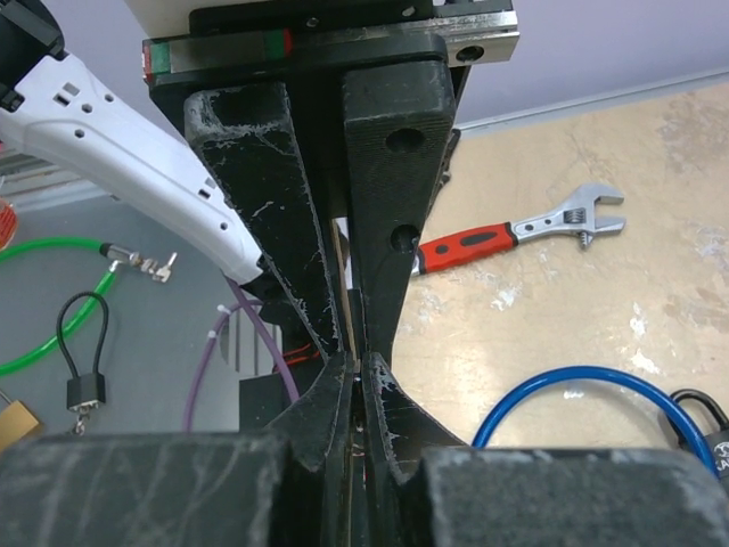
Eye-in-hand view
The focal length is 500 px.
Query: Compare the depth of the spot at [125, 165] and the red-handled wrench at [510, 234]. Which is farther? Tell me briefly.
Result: The red-handled wrench at [510, 234] is farther.
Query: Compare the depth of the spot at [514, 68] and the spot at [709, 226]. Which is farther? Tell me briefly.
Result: The spot at [514, 68] is farther.
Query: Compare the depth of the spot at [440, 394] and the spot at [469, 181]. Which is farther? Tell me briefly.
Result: The spot at [469, 181] is farther.
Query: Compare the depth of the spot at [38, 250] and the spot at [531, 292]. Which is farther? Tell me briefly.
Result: The spot at [38, 250] is farther.
